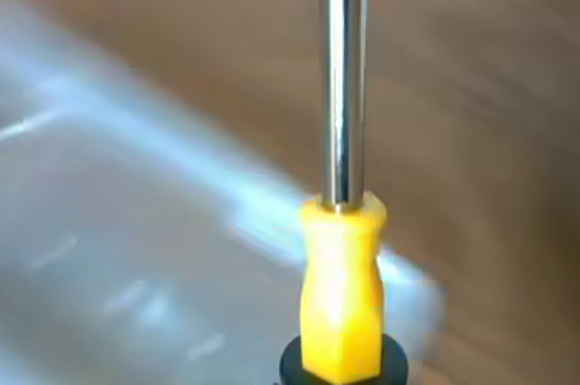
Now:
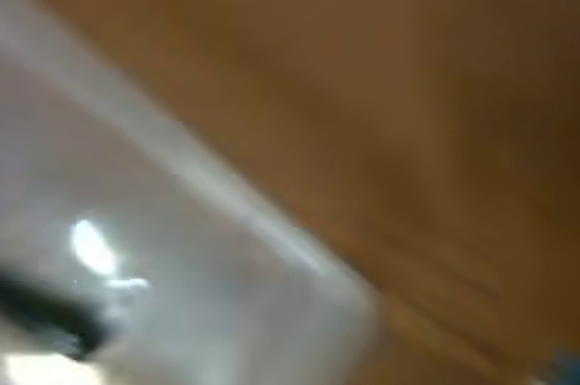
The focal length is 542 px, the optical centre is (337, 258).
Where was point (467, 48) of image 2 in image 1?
[526, 185]
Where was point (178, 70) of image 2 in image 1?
[292, 181]
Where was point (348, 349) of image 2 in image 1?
out of view
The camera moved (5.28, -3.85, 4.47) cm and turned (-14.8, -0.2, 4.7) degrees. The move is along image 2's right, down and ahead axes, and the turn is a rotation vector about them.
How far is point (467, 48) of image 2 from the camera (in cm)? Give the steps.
Same point in image 1: (526, 185)
Lens distortion: small
With the camera's turn undone = (526, 185) rotated by (14.8, 0.2, -4.7) degrees = (530, 17)
Parallax in x = 530 - 467 = 63 px
Pixels from centre = 530 - 337 = 193 px
Depth = (focal length × move right - pixels from centre × move ahead) / parallax = (542 × 5.28 - 193 × 4.47) / 63 = (2861.76 - 862.71) / 63 = 1999.05 / 63 = 31.7 cm
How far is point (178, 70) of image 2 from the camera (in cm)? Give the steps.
Same point in image 1: (292, 181)
Lens distortion: small
With the camera's turn undone = (292, 181) rotated by (14.8, 0.2, -4.7) degrees = (278, 34)
Parallax in x = 278 - 178 = 100 px
Pixels from centre = 278 - 337 = -59 px
Depth = (focal length × move right - pixels from centre × move ahead) / parallax = (542 × 5.28 - (-59) × 4.47) / 100 = (2861.76 - (-263.73)) / 100 = 3125.49 / 100 = 31.3 cm
